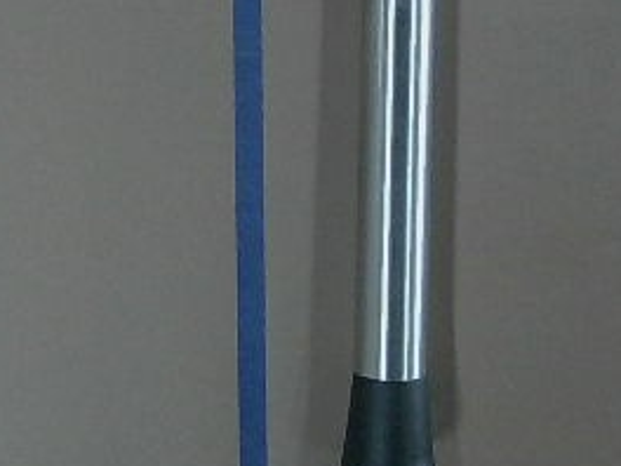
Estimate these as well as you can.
Find the depth of the spot at (351, 245). Round it. Write numbers in words. -> Fifteen inches
Find the distance between the spot at (339, 121) and the spot at (363, 283). Round it. Write numbers in words. -> Two inches
Guess how far the spot at (339, 121) is from the lens. Round it. Write numbers in words. -> Fifteen inches
How far is the spot at (121, 354) from where the picture was taken? Round it. Write numbers in words. -> Fifteen inches
Give me the range from the camera to the spot at (262, 262). Round it. Write numbers in words. -> Fifteen inches
